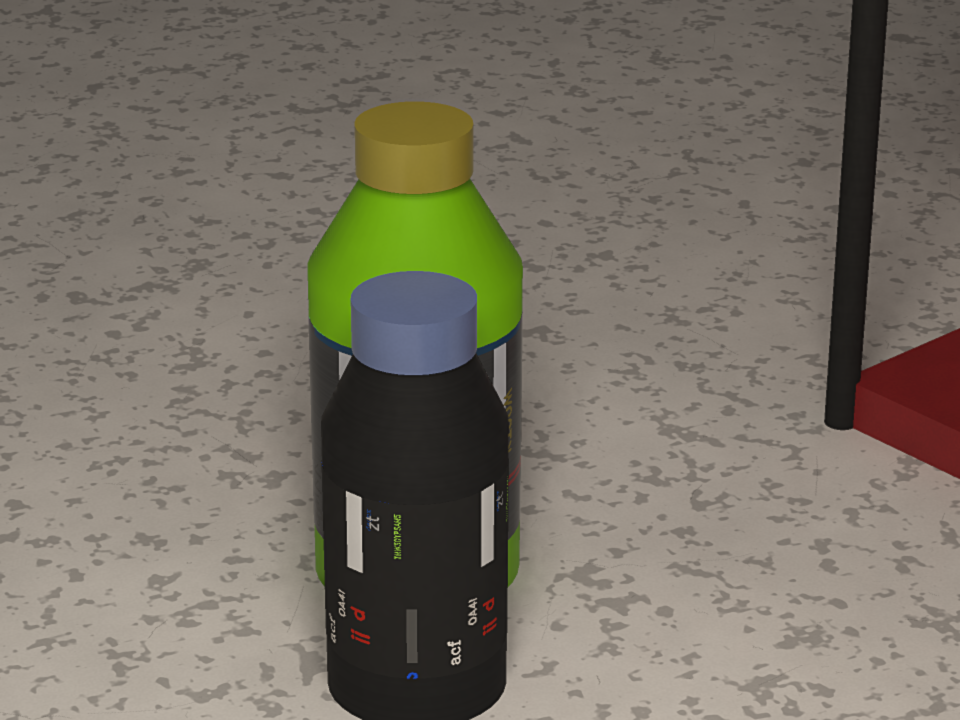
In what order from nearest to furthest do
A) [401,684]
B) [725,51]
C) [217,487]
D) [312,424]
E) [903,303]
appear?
[401,684] → [312,424] → [217,487] → [903,303] → [725,51]

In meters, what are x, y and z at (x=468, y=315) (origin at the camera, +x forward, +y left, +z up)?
(0.641, 0.003, 0.010)

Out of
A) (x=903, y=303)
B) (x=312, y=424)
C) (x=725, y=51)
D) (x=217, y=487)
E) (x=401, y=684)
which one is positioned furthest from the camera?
(x=725, y=51)

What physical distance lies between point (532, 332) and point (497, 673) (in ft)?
0.69

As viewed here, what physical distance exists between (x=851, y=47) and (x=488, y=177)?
24.6cm

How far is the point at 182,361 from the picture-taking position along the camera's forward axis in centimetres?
85.5

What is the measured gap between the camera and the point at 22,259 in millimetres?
924

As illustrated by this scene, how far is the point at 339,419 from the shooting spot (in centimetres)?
65.0

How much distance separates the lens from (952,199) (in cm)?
97.2

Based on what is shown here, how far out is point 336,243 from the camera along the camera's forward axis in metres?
0.69

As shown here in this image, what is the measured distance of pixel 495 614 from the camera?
0.67 meters

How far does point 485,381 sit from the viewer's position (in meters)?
0.65

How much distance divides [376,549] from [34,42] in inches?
20.36

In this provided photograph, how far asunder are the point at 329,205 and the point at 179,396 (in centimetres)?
15.2

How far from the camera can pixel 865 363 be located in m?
0.86

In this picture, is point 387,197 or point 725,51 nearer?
point 387,197

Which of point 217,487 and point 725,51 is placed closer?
point 217,487

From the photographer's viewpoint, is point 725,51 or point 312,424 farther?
point 725,51

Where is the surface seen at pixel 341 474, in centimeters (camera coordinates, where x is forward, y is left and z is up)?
(65.1, 3.3, -2.7)

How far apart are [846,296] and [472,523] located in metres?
0.19

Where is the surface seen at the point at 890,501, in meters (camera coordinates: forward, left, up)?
(0.777, -0.117, -0.040)

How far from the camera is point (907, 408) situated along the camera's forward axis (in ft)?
2.61

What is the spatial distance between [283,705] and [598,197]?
336 mm
